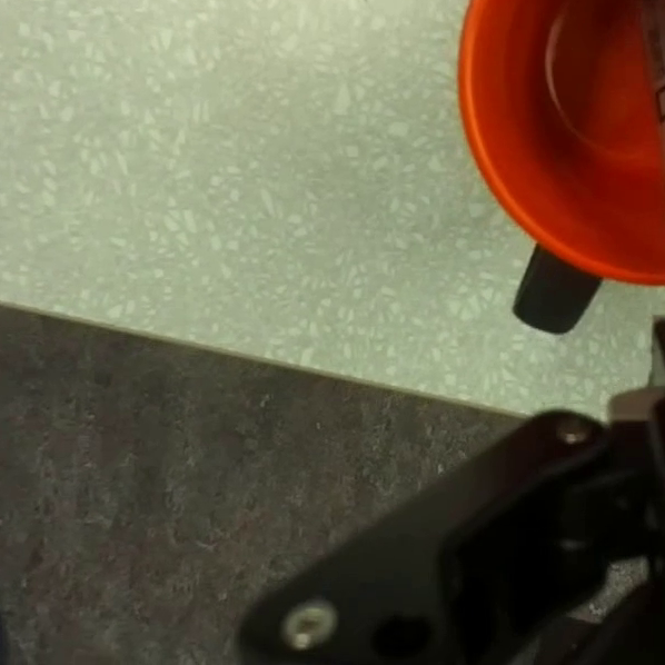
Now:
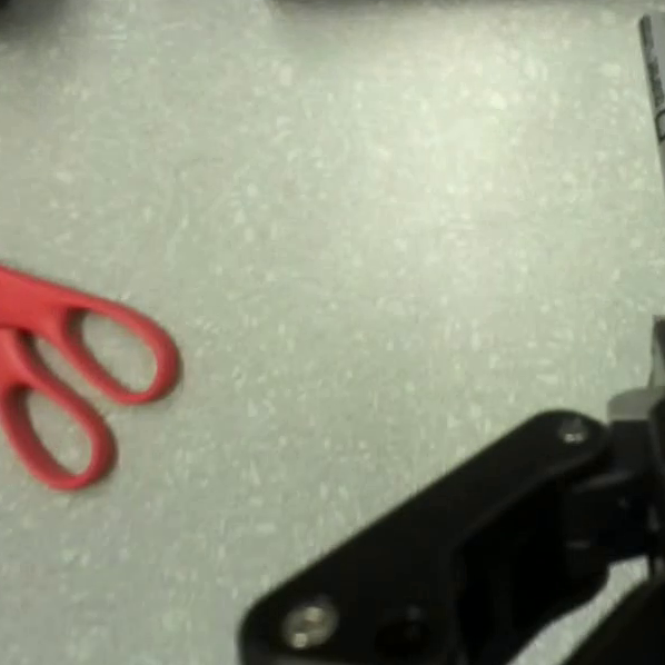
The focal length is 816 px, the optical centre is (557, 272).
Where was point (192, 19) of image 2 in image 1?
out of view
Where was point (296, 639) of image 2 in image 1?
on the gripper
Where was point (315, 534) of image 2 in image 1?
out of view
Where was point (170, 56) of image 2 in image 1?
out of view
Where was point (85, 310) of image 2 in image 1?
out of view
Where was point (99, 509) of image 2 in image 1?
out of view
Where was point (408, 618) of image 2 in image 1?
on the gripper
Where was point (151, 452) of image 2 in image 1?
out of view
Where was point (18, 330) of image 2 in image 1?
out of view
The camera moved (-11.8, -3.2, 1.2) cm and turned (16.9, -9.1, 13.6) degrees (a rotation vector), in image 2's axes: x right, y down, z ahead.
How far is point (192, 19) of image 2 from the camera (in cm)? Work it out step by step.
In image 1: out of view, so can't triangulate
Estimated depth ≈ 28.5 cm
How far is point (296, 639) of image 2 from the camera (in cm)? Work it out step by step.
In image 1: it moves with the camera, so can't triangulate
Estimated depth ≈ 8.3 cm
